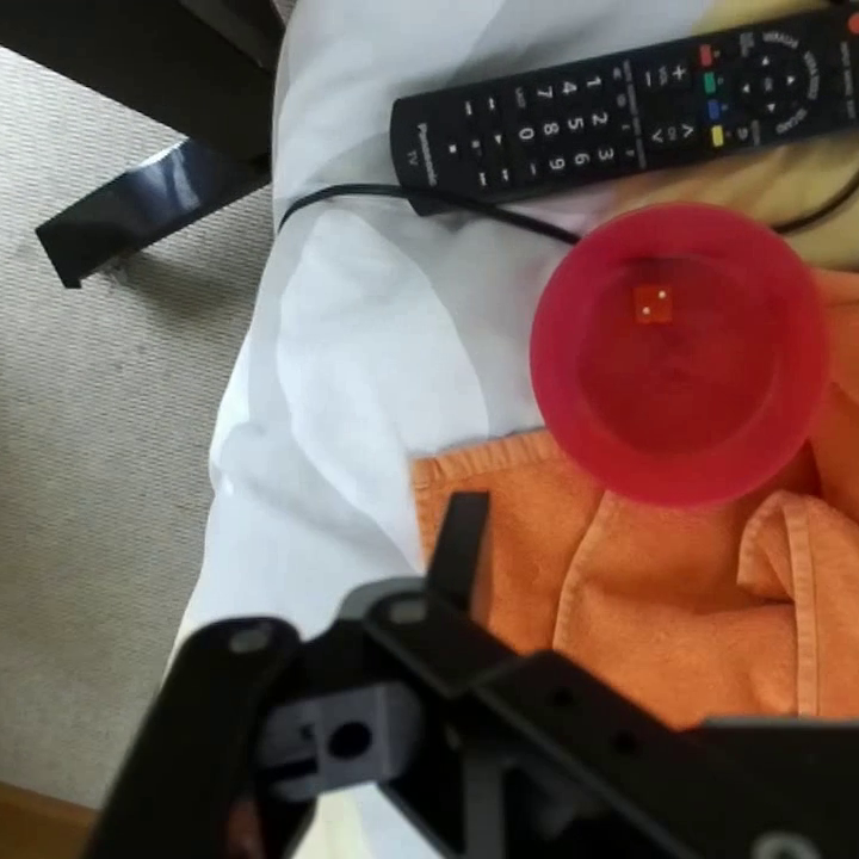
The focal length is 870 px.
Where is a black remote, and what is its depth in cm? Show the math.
Location: (539, 133)
Edge pixels: (633, 50), (657, 168)
Apparent span = sqrt((657 - 633)^2 + (168 - 50)^2) = 120 px
Physical span ≈ 4.8 cm
Distance from the camera = focal length * physical span / apparent span = 870 * 4.8 / 120 = 34.8 cm
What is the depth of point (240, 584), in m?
0.418
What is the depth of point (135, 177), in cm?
97.6
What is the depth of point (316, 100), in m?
0.397
